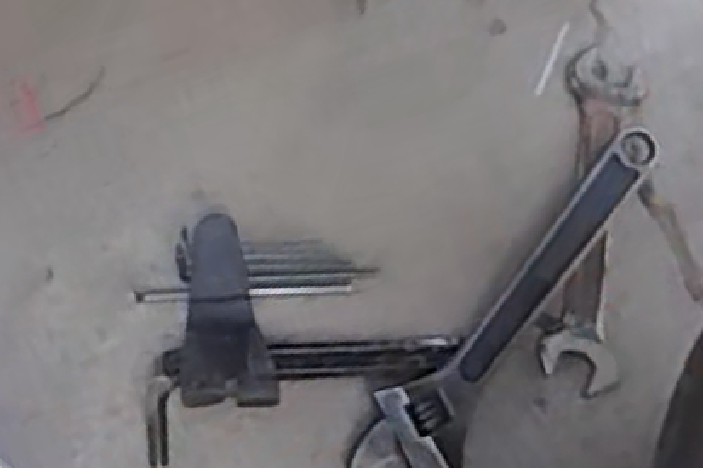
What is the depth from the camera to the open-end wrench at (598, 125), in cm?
58.7
